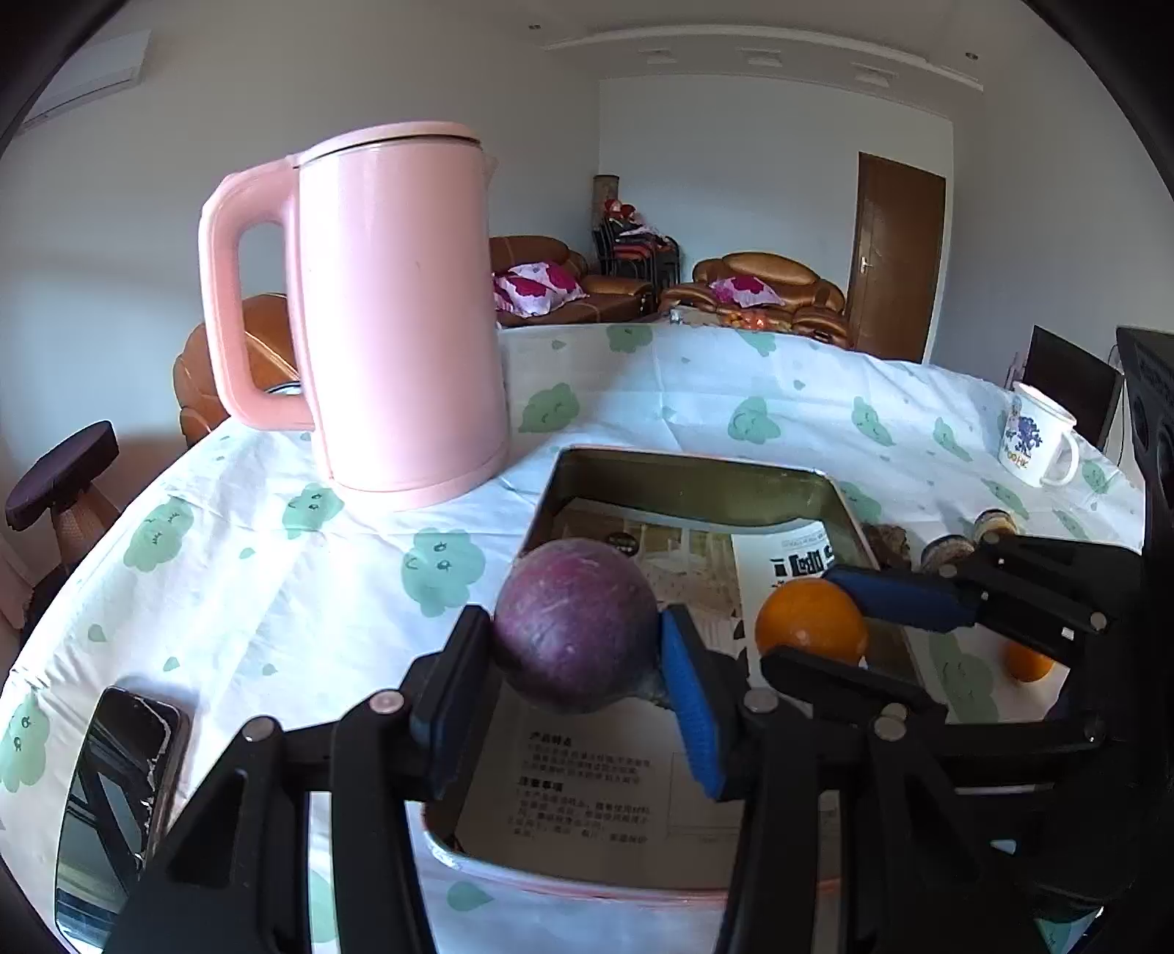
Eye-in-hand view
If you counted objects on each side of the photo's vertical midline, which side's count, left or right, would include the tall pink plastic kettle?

Left.

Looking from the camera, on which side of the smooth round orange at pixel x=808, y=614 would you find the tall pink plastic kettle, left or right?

Left.

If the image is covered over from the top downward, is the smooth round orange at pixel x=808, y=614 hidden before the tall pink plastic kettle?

No.

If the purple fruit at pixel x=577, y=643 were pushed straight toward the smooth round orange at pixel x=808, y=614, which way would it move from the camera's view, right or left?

Right.

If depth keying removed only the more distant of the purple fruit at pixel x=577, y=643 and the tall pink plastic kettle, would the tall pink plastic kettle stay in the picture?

No.

